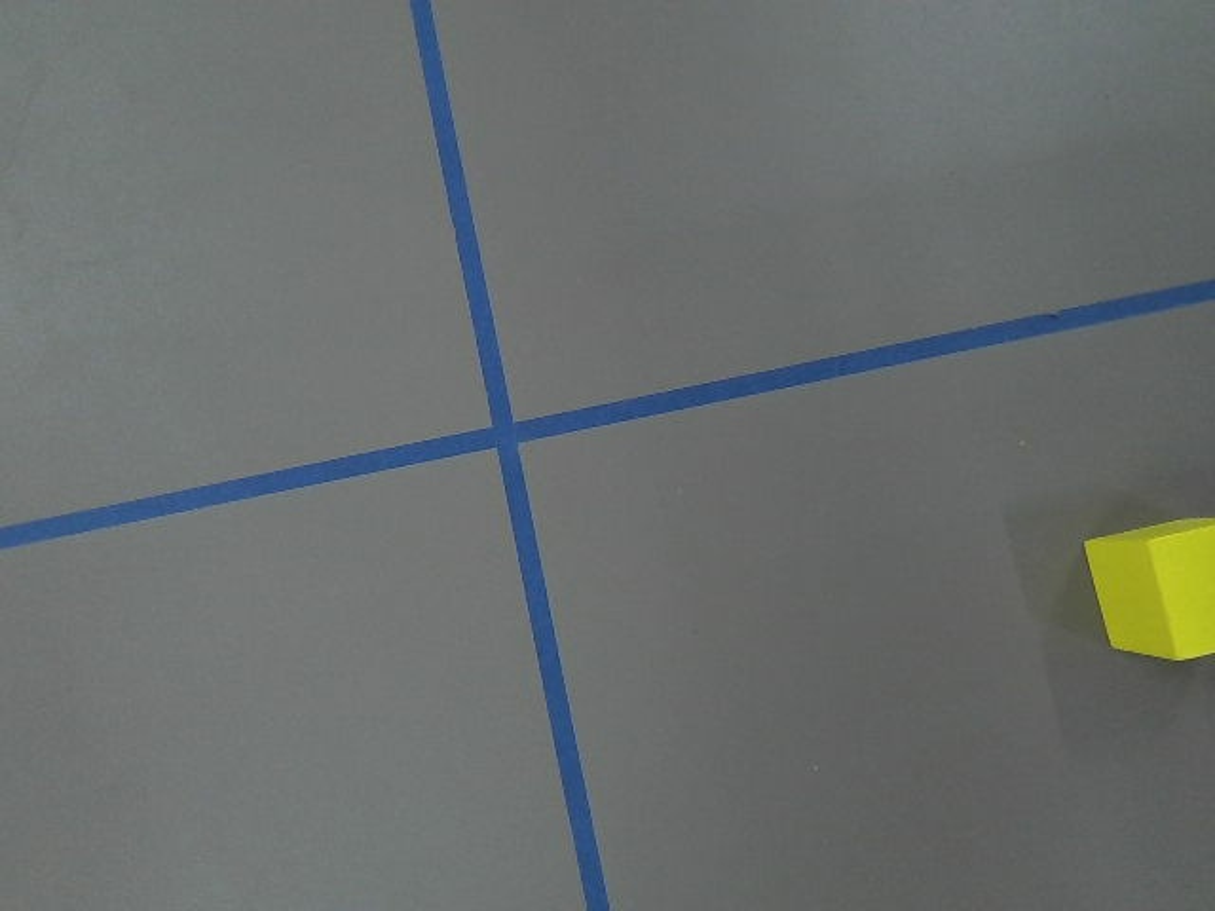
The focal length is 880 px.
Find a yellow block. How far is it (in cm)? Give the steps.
Pixel: (1153, 574)
Edges: (1148, 528), (1176, 658)
Apparent span = sqrt((1176 - 1148)^2 + (658 - 528)^2) = 133 px
Real span: about 5.4 cm
Depth = focal length * real span / apparent span = 880 * 5.4 / 133 = 35.7 cm
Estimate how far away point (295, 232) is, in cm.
42.5
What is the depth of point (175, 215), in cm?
42.7
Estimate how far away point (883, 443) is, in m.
0.415
